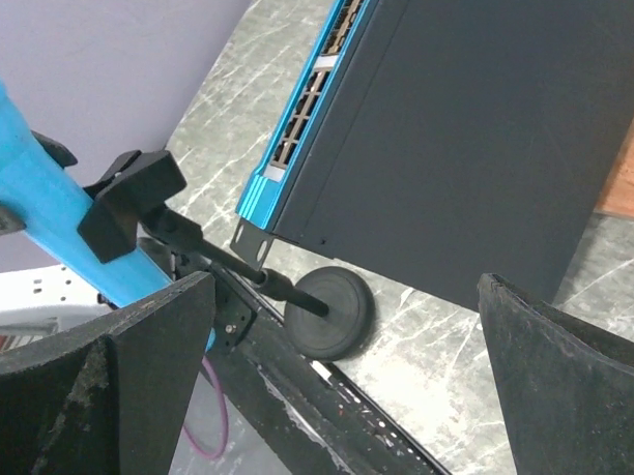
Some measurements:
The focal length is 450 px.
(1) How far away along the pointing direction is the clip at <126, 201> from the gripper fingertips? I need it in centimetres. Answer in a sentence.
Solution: Only counting the approach direction, the clip at <126, 201> is forward of the fingertip plane by 8.6 cm.
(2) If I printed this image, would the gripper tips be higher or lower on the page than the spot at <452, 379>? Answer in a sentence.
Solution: The gripper tips are higher in the image.
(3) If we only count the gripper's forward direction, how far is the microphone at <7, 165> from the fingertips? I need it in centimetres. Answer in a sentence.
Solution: The approach-axis offset between the TCP and the microphone at <7, 165> is 6.0 cm.
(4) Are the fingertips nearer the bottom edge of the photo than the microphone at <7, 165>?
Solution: Yes.
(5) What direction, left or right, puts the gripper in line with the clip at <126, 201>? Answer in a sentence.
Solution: Relative to the end effector, the clip at <126, 201> falls on the left.
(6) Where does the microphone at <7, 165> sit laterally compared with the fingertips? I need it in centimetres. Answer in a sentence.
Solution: The sideways correction needed to align the end effector with the microphone at <7, 165> is 14.6 cm left.
